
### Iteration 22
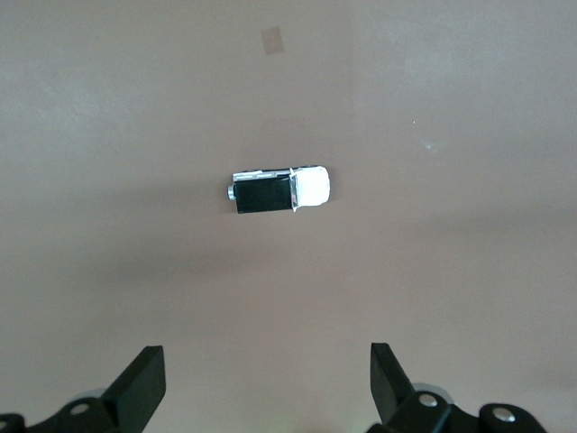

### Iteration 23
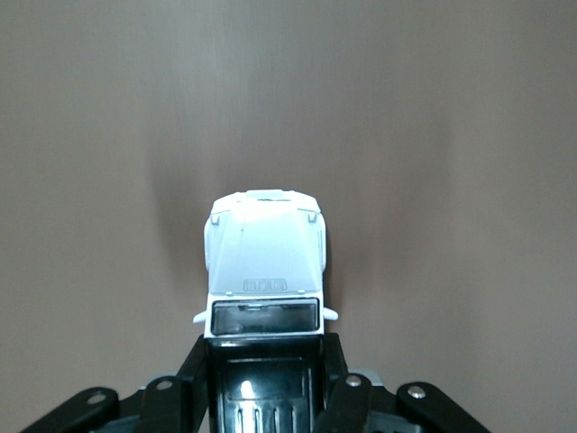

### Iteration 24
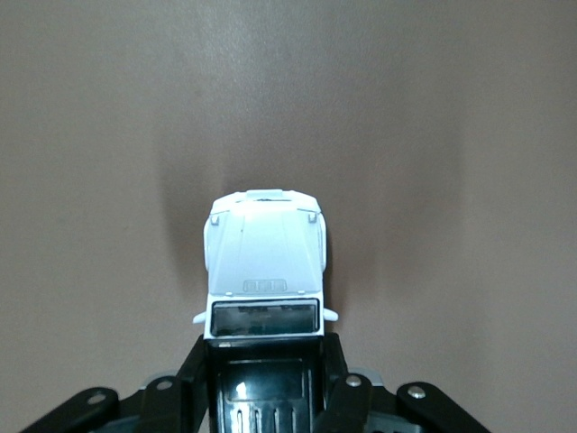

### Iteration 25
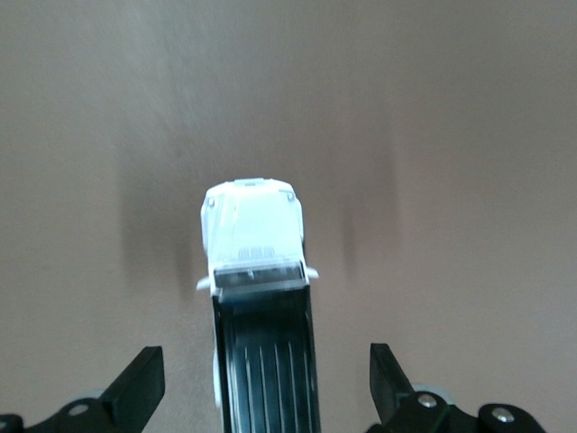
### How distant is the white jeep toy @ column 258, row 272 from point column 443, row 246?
5.3 in

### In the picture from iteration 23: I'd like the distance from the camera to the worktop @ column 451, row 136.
6.5 in

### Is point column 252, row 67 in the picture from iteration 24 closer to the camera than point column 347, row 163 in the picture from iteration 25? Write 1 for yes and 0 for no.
1

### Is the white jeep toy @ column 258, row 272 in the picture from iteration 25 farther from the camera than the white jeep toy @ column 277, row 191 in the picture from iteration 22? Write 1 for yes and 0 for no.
0

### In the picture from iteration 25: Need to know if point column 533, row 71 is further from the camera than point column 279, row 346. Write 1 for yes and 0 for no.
1

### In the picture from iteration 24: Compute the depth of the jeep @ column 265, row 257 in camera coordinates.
5.7 in

